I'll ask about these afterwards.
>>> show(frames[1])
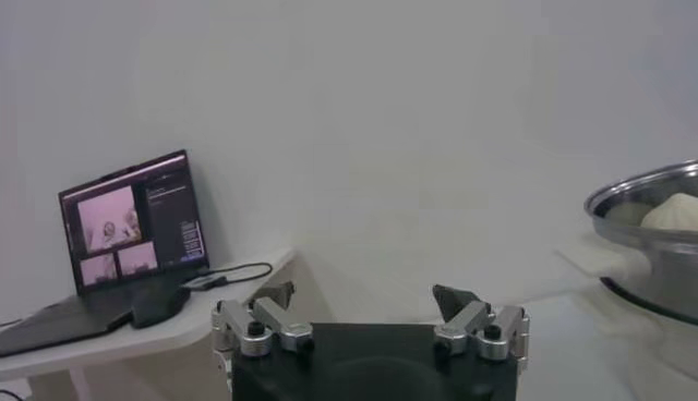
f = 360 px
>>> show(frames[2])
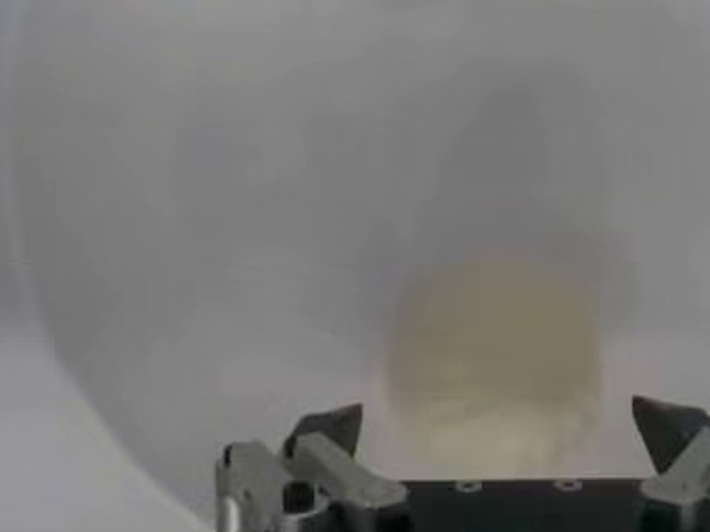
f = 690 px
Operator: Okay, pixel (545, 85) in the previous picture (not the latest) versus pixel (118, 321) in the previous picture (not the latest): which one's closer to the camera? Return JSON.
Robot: {"result": "pixel (118, 321) in the previous picture (not the latest)"}
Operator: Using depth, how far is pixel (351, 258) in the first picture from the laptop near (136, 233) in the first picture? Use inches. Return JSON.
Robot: {"result_in": 19.4}
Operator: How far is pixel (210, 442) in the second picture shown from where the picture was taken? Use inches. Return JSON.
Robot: {"result_in": 9.7}
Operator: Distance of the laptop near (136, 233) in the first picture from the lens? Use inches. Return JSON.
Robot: {"result_in": 31.6}
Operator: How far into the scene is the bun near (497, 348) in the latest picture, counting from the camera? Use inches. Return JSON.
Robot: {"result_in": 10.4}
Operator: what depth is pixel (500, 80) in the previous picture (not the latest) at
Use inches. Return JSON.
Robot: {"result_in": 24.9}
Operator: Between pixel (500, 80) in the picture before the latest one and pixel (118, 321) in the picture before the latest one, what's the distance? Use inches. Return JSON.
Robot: {"result_in": 28.7}
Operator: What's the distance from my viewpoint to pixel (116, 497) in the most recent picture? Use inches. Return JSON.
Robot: {"result_in": 10.1}
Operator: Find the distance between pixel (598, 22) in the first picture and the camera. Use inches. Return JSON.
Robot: {"result_in": 23.0}
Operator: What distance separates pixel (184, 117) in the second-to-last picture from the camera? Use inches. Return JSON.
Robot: {"result_in": 31.0}
